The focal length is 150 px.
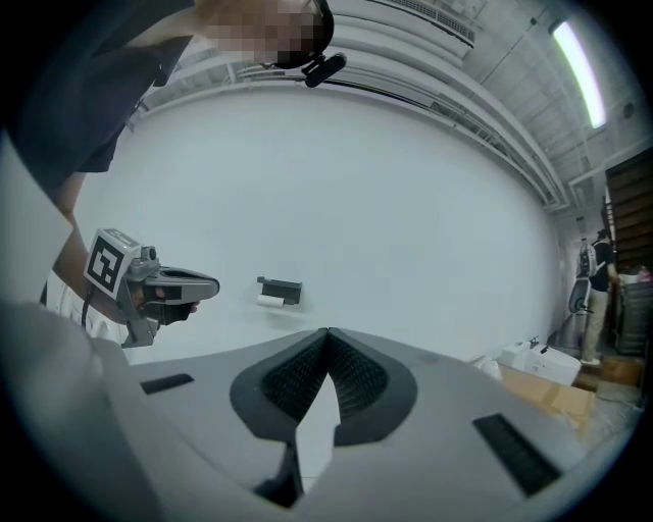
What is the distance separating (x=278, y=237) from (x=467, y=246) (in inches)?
45.99

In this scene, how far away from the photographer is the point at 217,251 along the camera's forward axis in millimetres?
665

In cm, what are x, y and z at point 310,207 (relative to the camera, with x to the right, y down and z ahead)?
(-9.0, -24.7, 74.5)

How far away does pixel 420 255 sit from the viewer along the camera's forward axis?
0.765 meters

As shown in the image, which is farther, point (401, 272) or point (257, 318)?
point (401, 272)

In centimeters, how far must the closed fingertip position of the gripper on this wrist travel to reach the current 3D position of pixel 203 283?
19.5

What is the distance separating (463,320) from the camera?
0.736 metres

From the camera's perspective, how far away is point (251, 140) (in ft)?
2.582

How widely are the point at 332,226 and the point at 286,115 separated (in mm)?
922

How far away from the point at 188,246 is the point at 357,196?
949mm

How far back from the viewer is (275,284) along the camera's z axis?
59.0 cm

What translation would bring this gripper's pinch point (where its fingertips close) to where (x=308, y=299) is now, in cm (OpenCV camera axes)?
(-8.4, 13.8, 56.9)

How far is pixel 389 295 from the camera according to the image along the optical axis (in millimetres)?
714

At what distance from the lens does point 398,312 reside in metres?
0.705

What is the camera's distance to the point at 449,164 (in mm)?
918

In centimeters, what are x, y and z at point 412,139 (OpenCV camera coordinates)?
(63.8, -89.7, 91.6)

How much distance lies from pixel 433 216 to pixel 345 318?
2.560ft

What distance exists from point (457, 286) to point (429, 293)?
0.237 meters

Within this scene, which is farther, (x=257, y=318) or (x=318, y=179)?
(x=318, y=179)

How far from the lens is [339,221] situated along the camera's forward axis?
747 mm

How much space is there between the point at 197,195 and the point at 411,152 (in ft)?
4.633

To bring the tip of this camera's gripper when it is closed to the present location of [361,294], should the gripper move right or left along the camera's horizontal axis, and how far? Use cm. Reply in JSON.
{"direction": "right", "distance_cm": 16.1}

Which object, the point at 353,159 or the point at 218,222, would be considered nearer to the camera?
the point at 218,222

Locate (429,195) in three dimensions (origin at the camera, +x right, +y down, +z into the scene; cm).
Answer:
(63.5, -39.1, 83.8)

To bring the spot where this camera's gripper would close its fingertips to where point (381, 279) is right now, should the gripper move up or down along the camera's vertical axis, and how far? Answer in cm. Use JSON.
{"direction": "down", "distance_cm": 5.9}
